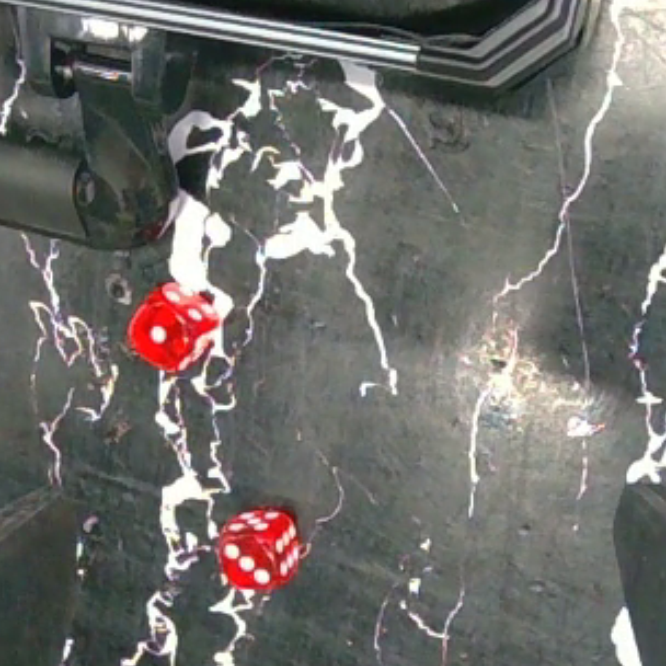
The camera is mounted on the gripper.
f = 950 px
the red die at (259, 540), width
2.3 cm.
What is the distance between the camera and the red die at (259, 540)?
25.8 cm.
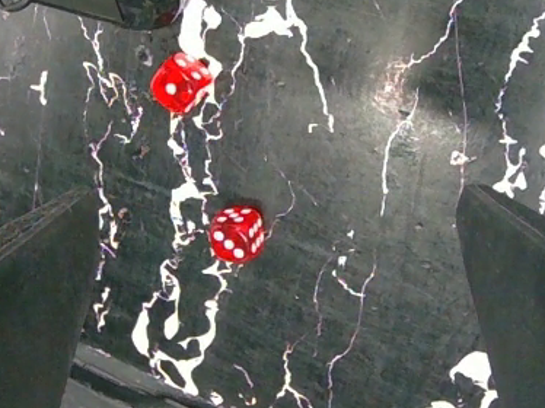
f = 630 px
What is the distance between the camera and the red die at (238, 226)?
25.3 cm.
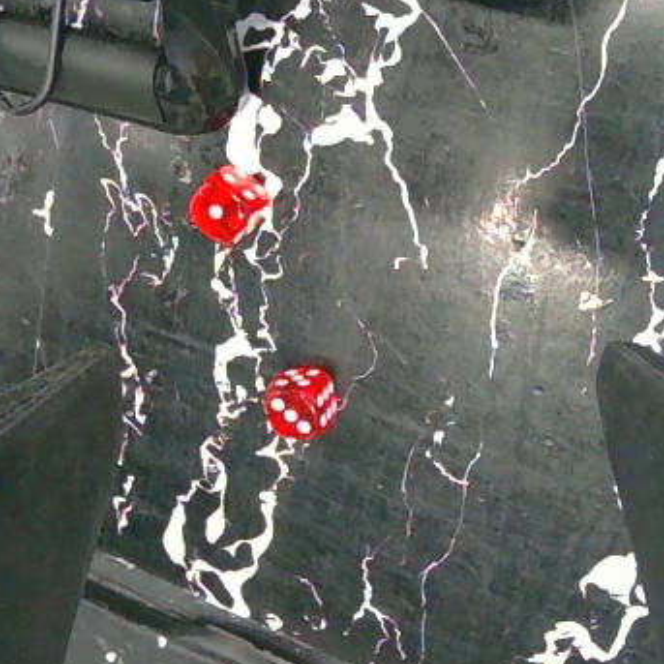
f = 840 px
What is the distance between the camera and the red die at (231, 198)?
25.0 cm.
